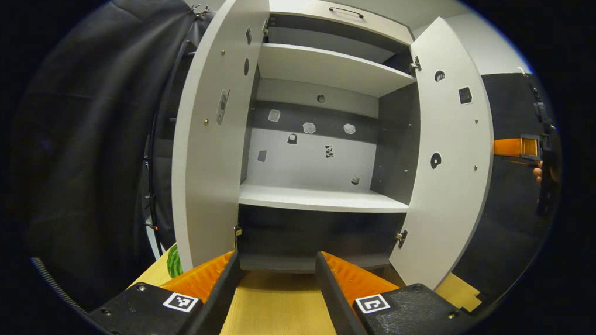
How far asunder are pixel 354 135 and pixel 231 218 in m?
0.56

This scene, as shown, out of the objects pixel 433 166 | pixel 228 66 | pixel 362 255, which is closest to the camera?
pixel 228 66

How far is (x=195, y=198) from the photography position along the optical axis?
160 millimetres

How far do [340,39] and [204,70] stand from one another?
616 mm

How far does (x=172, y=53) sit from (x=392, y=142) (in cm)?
97.7

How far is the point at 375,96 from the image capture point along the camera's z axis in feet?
2.27

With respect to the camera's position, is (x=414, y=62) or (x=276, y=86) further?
(x=276, y=86)

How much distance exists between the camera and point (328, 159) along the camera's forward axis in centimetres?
69.1

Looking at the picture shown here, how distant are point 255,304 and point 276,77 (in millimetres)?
839

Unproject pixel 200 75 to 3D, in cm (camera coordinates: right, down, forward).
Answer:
(-8.4, -9.5, 13.1)

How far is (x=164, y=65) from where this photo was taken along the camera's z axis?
0.50 meters

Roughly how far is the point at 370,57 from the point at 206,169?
777 mm

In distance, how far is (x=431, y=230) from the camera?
322 millimetres

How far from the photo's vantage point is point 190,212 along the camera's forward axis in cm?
14.9

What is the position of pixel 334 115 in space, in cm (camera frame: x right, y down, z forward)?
(14.2, -22.4, 67.8)

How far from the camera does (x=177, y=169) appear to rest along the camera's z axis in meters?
0.14

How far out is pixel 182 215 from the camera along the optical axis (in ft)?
0.45

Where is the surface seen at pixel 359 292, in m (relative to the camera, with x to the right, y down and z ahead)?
(0.036, 0.077, 0.077)

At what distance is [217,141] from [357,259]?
1.573ft

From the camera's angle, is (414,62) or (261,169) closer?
(414,62)

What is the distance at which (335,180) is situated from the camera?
703mm

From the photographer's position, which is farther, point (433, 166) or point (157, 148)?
point (157, 148)

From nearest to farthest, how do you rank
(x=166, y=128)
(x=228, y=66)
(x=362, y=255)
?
(x=228, y=66) < (x=362, y=255) < (x=166, y=128)
